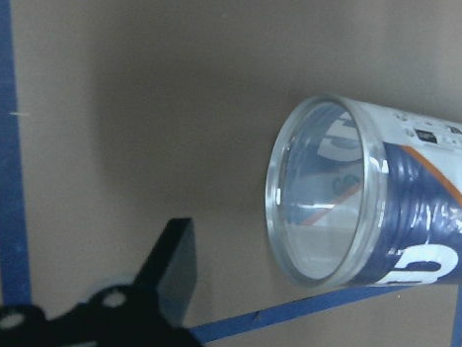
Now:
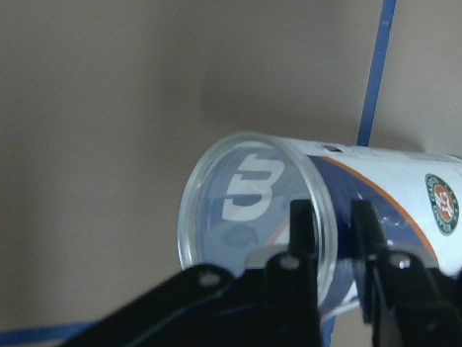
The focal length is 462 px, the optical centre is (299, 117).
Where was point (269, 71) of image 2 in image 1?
[390, 7]
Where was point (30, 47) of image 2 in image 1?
out of view
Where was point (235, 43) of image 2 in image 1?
out of view
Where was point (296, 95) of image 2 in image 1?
[419, 33]
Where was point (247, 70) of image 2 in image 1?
[366, 8]
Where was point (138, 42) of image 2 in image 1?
out of view
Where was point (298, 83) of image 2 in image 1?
[420, 19]
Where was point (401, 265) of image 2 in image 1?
on the gripper
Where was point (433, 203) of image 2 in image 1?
moved
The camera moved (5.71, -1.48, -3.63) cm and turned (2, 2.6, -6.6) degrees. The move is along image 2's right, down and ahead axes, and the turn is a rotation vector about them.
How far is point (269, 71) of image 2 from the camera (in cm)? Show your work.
In image 1: (390, 7)
Lens distortion: small
Without the rotation = (390, 7) rotated by (-2, -2.6, 6.6) degrees = (379, 35)
Shift in x = 379 - 269 = 110 px
Pixels from centre = 379 - 299 = 80 px
Depth = (focal length * move right - pixels from centre * move ahead) / shift = (462 * 5.71 - 80 * (-3.63)) / 110 = (2638.02 - (-290.4)) / 110 = 2928.42 / 110 = 26.6 cm
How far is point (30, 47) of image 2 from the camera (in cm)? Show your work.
In image 1: out of view, so can't triangulate
Estimated depth ≈ 21.3 cm
